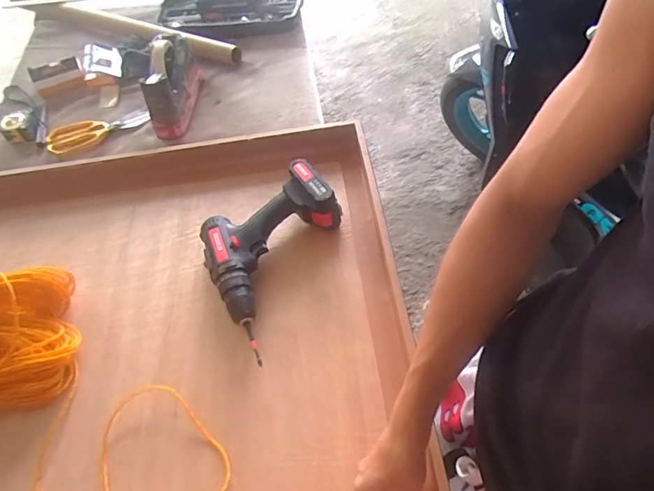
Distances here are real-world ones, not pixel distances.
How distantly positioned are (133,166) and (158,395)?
425 millimetres

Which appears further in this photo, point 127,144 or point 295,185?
point 127,144

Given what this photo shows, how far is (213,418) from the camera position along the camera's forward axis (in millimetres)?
559

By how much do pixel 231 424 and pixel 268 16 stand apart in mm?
968

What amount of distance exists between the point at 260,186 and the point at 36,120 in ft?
1.721

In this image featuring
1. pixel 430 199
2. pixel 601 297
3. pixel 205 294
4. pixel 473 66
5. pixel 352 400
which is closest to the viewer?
pixel 601 297

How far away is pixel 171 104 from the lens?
0.862 meters

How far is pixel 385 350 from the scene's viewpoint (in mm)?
587

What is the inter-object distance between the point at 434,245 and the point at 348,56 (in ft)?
4.320

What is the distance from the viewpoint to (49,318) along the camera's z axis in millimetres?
632

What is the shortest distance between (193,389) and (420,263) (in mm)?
1106

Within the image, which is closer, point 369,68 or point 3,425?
point 3,425

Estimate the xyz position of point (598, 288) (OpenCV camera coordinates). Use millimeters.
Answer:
(168, 27, 277)

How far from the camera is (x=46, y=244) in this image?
740mm

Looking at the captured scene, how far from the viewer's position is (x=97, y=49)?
102.4cm

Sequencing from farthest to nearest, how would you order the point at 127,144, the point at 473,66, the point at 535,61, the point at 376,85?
1. the point at 376,85
2. the point at 473,66
3. the point at 535,61
4. the point at 127,144

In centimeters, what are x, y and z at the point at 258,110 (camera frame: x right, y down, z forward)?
(-14.3, -28.2, 93.2)

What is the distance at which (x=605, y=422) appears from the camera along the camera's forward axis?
0.247 metres

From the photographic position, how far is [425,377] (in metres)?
0.406

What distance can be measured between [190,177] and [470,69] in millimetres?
1109

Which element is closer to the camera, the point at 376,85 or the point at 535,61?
the point at 535,61

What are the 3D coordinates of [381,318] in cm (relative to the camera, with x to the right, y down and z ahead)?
(7.5, 10.0, 61.4)

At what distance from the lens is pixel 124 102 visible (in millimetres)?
987
